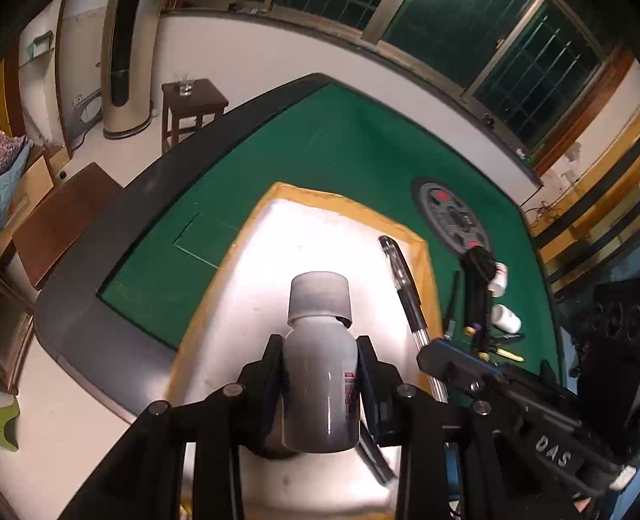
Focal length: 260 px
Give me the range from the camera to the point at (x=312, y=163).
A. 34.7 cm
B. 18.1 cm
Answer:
A.
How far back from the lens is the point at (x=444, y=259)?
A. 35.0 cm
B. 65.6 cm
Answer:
A.
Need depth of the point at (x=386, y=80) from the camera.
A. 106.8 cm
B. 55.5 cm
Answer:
A.
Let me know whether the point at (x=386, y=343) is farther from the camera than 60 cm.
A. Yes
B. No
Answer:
B.
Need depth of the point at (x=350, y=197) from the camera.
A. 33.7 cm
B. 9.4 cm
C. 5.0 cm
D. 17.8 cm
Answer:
A.
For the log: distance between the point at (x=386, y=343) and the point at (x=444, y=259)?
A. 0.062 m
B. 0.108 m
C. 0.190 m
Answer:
C.
